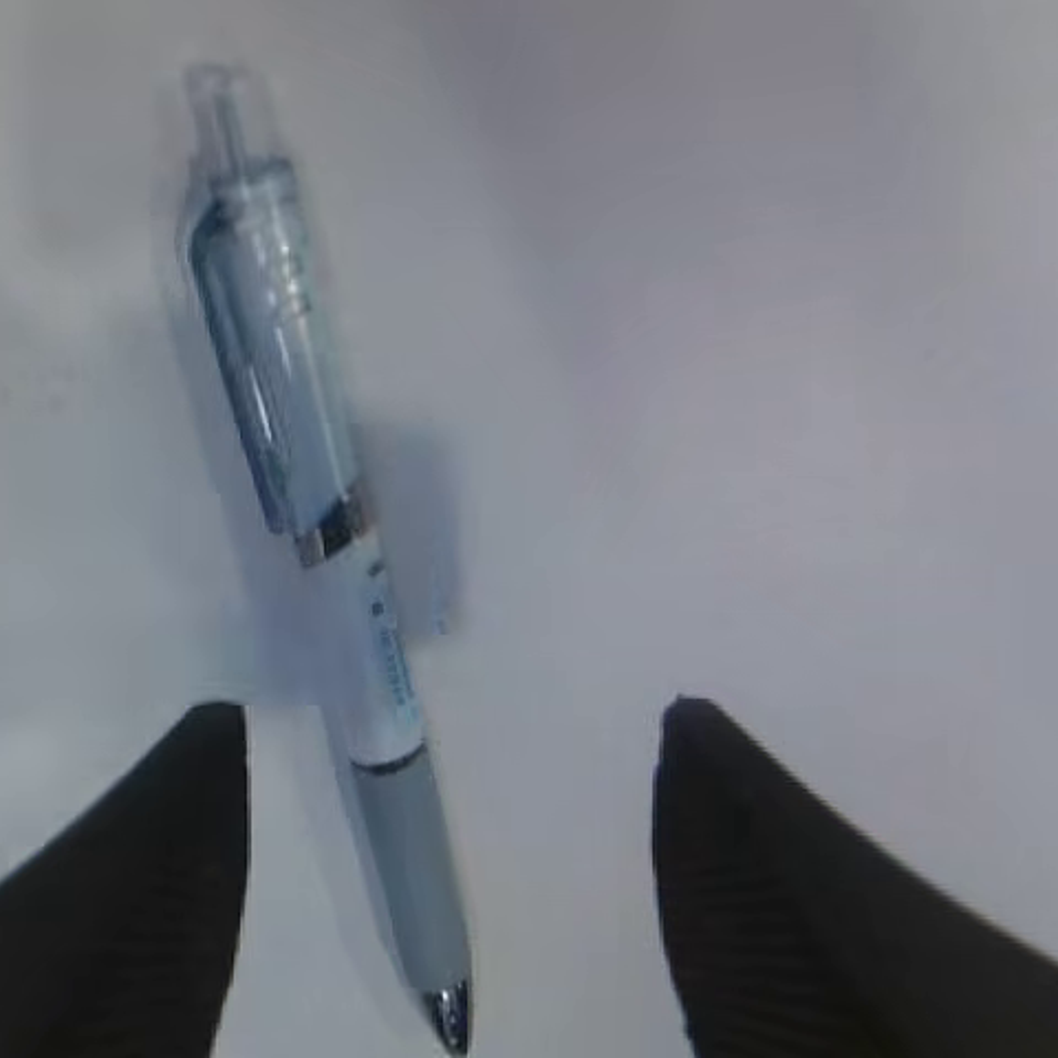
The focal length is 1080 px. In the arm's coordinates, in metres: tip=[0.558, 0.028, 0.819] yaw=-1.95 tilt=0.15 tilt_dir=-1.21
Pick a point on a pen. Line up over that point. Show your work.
Pen: pixel (318, 472)
Spot straight below the gripper: (421, 638)
Offset right in the image ≈ -0.014 m
Offset up in the image ≈ 0.028 m
Image right, in the arm's axes = (cos(yaw), sin(yaw)) = (cos(-1.95), sin(-1.95)) = (-0.370, -0.929)
Image up, in the arm's axes = (-sin(yaw), cos(yaw)) = (0.929, -0.370)
Move = offset right × image right + offset up × image up = -0.014 × (-0.370, -0.929) + 0.028 × (0.929, -0.370) = (0.031, 0.003) m
New position = tip + move = (0.558, 0.028) + (0.031, 0.003) = (0.589, 0.031) m
Length of the move = √(0.031² + 0.003²) = 0.031 m
Lined up before moving (within 0.02 m)? 0.031 ≥ 0.02, so no
